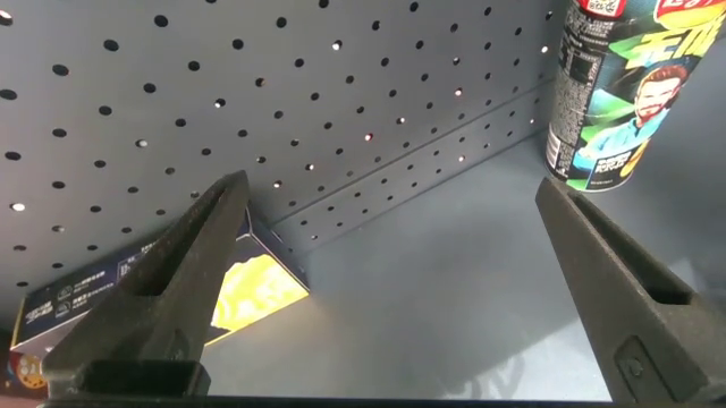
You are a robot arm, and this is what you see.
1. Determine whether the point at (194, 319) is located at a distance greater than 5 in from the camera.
nope
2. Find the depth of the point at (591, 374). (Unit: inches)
roughly 9.2 in
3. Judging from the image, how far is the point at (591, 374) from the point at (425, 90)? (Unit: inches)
roughly 8.5 in
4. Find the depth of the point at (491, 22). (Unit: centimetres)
roughly 24.4 cm
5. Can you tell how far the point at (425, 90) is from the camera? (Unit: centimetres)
roughly 26.2 cm
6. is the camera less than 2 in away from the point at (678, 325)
nope
